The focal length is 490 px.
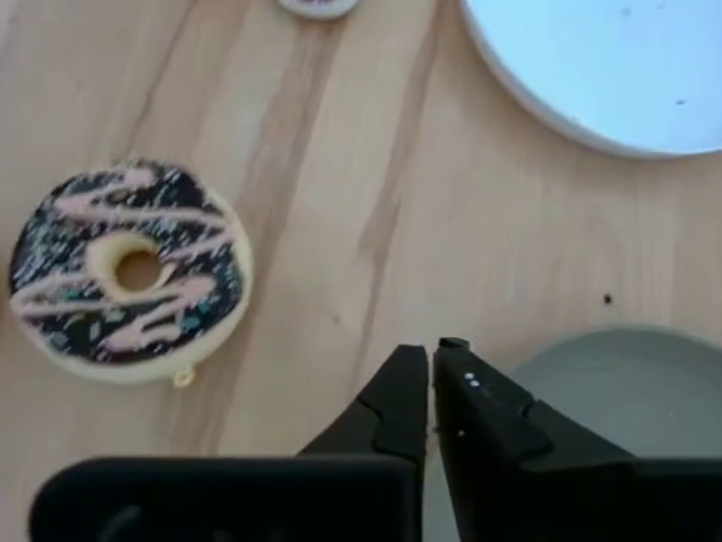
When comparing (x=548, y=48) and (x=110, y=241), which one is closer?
(x=110, y=241)

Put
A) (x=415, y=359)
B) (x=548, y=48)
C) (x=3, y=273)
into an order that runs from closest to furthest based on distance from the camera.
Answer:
(x=415, y=359) < (x=3, y=273) < (x=548, y=48)

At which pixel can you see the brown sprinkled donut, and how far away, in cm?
(131,271), 18.5 cm

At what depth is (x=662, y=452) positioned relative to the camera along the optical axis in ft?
0.66

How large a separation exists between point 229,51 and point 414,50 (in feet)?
0.29

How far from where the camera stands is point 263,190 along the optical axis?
0.697 ft

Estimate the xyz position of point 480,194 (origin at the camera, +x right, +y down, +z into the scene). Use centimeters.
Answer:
(5.6, -3.5, 22.5)

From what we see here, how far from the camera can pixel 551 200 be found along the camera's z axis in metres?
0.23

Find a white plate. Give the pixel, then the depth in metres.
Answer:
(650, 68), 0.250 metres

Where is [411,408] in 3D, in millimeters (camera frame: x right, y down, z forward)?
(7, 20, 70)

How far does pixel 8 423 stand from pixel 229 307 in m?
0.09

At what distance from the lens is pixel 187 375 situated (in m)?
0.18

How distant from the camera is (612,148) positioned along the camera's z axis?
22.4cm

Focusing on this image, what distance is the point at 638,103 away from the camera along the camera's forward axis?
0.795 ft

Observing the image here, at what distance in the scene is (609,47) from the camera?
0.822ft

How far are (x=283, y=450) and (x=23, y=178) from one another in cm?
15.1

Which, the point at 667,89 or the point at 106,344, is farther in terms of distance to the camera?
the point at 667,89

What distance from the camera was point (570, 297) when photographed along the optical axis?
21.8 cm

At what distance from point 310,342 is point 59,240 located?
3.78 inches
